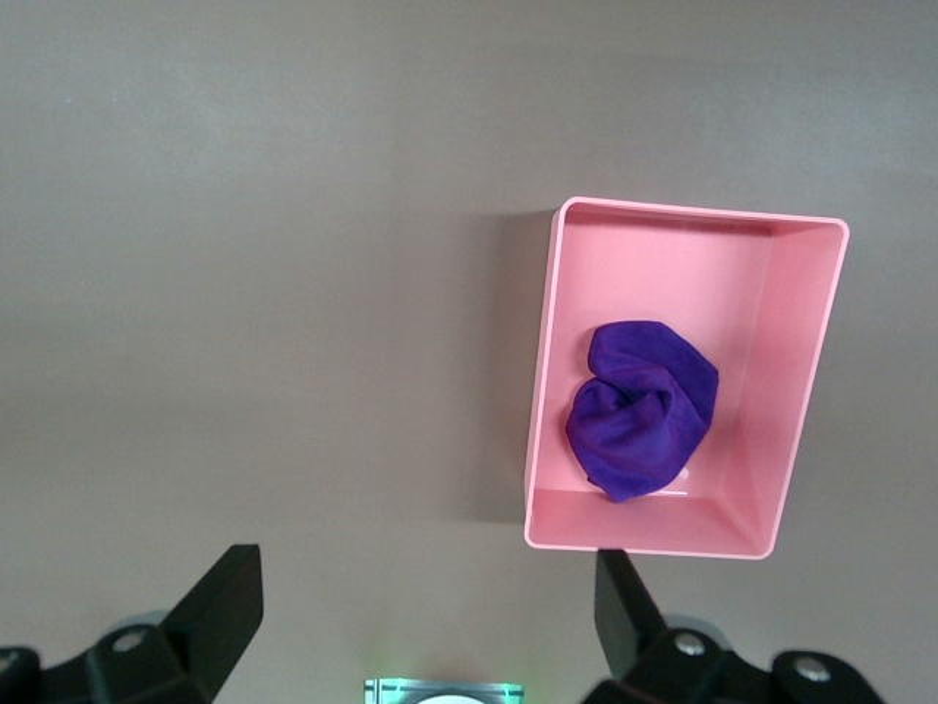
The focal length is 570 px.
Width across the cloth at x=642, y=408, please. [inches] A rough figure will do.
6 inches
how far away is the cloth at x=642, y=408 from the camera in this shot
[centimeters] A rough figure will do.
55 centimeters
